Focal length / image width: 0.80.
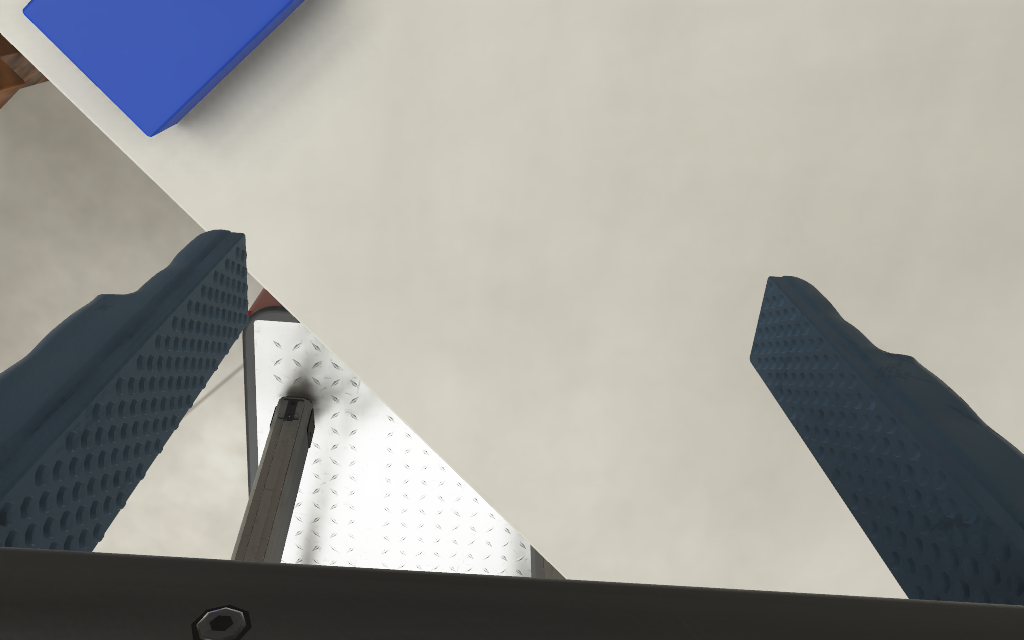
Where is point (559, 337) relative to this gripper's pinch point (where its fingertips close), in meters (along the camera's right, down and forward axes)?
(0.027, 0.015, 0.245)

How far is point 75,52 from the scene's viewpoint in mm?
353

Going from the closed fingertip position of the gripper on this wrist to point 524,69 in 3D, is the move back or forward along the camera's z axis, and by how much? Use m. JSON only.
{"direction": "forward", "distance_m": 0.188}

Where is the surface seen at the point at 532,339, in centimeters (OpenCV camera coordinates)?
(1.1, 1.1, 45.3)

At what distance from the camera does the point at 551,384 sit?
1.525ft

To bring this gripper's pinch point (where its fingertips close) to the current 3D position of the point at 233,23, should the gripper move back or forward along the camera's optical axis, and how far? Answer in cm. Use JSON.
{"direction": "forward", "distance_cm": 14.2}

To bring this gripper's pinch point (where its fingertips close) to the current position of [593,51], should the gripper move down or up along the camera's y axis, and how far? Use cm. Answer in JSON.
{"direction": "up", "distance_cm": 12.3}

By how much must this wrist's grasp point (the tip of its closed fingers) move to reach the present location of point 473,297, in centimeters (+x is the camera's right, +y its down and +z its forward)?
(-2.0, -0.7, 23.4)

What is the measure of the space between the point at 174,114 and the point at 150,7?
0.045 metres

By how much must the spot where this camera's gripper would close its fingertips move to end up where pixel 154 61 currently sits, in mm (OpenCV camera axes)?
(-153, -106, 147)

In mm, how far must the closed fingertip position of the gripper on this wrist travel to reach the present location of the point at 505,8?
225

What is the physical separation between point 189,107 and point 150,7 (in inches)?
1.92

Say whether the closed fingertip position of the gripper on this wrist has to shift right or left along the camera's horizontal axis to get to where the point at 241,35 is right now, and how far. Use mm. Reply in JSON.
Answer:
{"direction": "left", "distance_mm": 115}

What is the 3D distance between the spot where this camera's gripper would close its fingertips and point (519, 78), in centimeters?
21.9

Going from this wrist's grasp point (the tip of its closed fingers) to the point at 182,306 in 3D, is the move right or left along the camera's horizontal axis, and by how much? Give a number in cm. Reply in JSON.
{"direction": "left", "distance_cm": 6.2}

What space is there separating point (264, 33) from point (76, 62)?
8.0 cm

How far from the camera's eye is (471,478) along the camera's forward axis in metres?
0.488

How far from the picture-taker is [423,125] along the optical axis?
1.328 feet

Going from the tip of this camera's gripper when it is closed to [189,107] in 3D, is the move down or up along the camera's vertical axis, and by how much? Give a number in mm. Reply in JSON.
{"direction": "up", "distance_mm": 93}

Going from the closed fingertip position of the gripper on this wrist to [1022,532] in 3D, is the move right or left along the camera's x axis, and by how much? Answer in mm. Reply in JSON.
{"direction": "right", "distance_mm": 71}
